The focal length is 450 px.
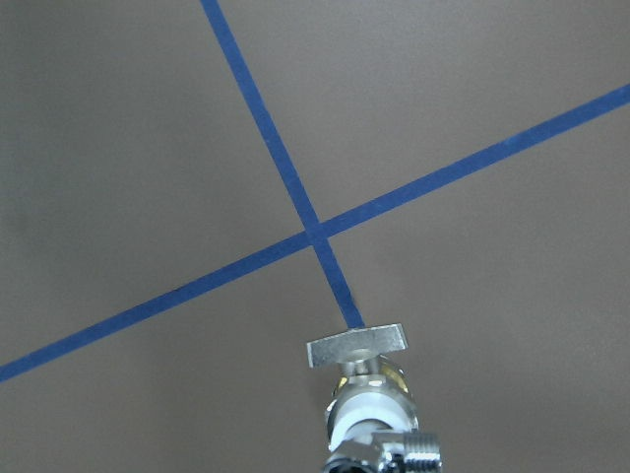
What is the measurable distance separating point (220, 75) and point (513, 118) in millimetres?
179

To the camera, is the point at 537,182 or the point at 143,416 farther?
the point at 143,416

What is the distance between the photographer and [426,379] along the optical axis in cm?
26.7

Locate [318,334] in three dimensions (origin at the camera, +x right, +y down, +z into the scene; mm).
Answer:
(2, 60, 275)

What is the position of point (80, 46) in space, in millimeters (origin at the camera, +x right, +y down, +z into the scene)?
(-155, -124, 298)

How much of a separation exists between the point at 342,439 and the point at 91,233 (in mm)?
211

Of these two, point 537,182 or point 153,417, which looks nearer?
point 537,182

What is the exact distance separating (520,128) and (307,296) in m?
0.158

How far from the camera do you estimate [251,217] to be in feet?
0.923

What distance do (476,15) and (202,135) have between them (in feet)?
0.591

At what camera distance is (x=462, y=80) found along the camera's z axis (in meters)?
0.267

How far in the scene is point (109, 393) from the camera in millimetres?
291

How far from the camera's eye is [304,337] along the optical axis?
0.905 feet

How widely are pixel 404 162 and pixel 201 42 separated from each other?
0.148m

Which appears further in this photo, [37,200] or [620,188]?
[37,200]

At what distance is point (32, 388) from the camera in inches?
11.72

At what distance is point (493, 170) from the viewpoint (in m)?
0.264

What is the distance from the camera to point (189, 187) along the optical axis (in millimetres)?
287

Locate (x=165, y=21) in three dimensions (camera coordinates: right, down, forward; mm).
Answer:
(-96, -137, 290)

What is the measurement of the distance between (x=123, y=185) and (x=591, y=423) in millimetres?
313

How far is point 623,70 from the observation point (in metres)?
0.256
